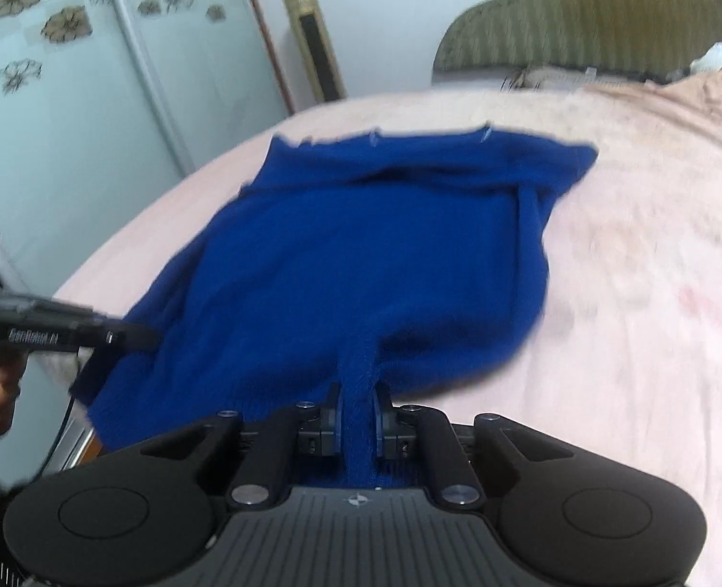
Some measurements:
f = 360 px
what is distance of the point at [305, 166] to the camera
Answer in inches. 17.6 in
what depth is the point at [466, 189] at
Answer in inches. 12.6 in
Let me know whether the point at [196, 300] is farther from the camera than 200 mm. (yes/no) yes
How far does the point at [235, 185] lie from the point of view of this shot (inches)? 20.5 in
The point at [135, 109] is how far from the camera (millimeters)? 841 mm
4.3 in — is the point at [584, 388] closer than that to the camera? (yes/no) no
